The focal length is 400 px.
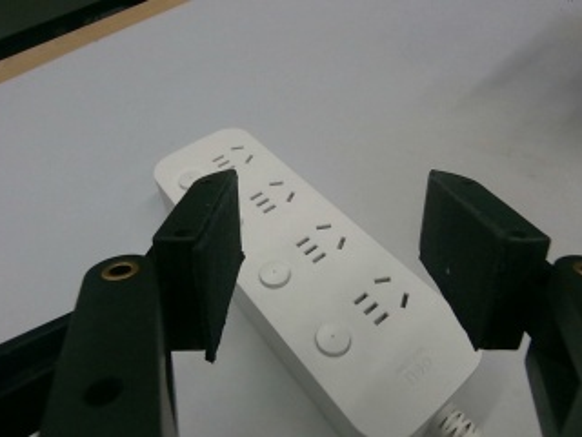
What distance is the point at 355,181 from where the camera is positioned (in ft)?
0.88

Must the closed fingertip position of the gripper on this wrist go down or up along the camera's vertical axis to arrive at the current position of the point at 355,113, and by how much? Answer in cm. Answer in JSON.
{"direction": "up", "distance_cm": 8.7}

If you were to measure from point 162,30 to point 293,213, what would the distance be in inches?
13.74

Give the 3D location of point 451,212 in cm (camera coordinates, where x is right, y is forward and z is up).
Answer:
(3.9, 9.5, 0.2)

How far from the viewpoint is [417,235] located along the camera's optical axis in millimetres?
235

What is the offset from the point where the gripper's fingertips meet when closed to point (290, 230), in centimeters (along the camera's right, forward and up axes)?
(-1.4, 9.5, -0.4)

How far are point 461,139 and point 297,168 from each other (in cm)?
12.4

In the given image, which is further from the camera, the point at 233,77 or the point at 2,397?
the point at 233,77

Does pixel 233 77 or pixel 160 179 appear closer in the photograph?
pixel 160 179

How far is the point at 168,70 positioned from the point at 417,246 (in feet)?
0.97

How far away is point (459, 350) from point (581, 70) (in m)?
0.32

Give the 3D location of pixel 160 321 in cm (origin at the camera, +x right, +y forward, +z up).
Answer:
(-2.1, 6.5, -1.7)

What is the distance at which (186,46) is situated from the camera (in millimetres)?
419

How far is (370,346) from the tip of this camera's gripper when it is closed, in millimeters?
76

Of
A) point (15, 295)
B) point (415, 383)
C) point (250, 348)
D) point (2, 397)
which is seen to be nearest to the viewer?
point (2, 397)

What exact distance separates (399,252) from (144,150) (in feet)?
0.68

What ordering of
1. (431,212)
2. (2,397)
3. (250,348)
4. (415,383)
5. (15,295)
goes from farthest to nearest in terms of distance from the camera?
(15,295) → (250,348) → (415,383) → (431,212) → (2,397)

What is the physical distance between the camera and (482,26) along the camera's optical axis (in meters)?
0.40

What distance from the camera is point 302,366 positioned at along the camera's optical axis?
0.536ft

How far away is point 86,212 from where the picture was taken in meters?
0.27

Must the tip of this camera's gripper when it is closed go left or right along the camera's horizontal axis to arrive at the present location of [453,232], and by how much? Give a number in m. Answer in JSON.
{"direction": "right", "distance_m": 0.026}

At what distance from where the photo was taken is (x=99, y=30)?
1.611 feet

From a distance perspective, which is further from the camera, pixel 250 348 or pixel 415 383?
pixel 250 348

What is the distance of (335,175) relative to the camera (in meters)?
0.27

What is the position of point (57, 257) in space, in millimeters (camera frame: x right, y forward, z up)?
(-144, 246, -24)

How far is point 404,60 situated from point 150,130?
238mm

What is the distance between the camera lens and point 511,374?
0.18 m
